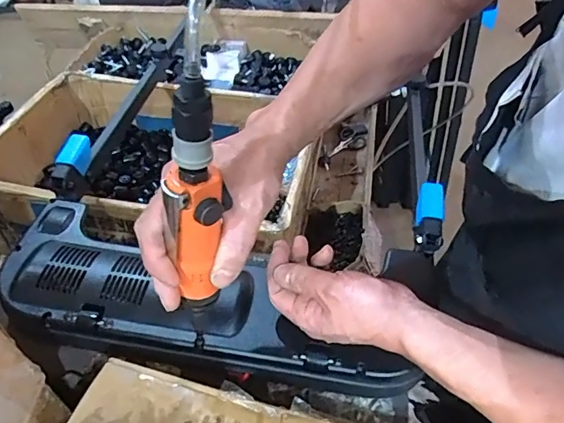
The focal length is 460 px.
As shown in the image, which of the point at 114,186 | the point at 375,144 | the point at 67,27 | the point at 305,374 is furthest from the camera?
the point at 67,27

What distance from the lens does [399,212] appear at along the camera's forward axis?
71.43 inches

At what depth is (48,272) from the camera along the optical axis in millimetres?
488

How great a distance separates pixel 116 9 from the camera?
115.8 cm

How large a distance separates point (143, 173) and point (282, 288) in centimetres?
55.8

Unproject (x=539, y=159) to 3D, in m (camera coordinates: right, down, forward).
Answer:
(0.182, -0.036, 0.324)

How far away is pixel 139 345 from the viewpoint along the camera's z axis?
0.463 meters

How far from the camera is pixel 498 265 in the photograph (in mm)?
414

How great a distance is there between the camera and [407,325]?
15.28 inches

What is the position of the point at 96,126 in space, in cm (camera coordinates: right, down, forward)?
(-40.9, -18.6, 100.3)

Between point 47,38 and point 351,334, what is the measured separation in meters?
1.247

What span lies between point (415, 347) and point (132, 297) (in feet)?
0.941

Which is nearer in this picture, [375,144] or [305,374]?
[305,374]

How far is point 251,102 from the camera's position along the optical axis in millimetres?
891

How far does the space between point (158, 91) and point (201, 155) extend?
0.677 m

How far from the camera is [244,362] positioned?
1.482 ft

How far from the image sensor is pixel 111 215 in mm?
665

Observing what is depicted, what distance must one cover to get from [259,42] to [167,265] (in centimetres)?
93.8

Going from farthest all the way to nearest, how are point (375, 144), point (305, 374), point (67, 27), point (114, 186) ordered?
point (67, 27), point (375, 144), point (114, 186), point (305, 374)

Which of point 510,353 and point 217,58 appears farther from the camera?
point 217,58

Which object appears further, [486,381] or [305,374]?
[305,374]

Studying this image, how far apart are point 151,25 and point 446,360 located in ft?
3.627

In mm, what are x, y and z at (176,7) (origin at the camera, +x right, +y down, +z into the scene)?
(-283, -544, 1223)
